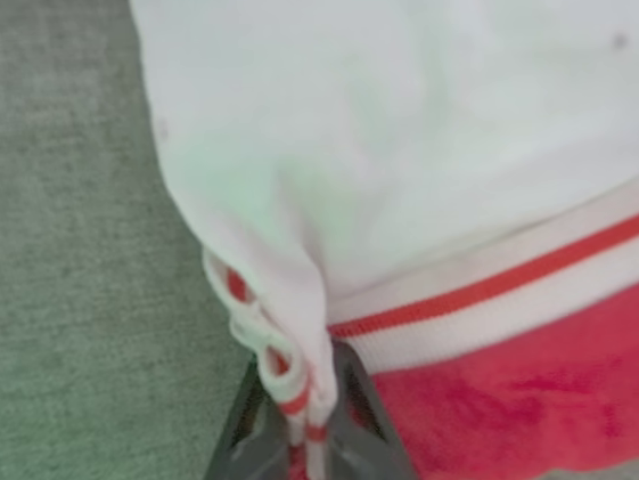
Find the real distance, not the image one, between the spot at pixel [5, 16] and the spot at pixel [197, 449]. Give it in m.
0.087 metres.
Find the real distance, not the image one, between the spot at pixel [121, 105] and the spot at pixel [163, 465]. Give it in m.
0.069 metres.
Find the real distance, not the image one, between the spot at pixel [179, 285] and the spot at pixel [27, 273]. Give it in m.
0.028 metres.
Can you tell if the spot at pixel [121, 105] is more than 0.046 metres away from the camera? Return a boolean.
True
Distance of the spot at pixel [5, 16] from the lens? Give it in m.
0.099 metres.
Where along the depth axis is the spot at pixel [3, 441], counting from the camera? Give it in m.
0.106 metres.
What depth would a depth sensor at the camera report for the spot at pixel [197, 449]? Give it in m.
0.108 metres.
